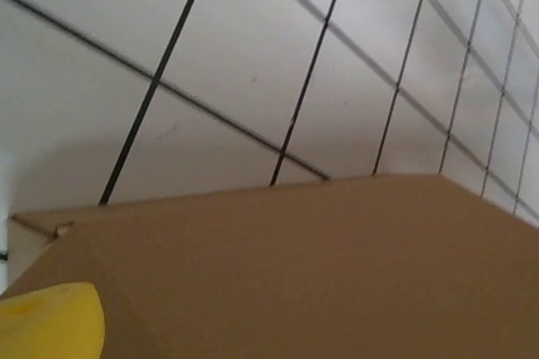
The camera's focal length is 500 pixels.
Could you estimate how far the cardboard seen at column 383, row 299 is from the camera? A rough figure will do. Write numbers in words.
nineteen centimetres
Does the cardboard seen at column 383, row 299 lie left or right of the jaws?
right
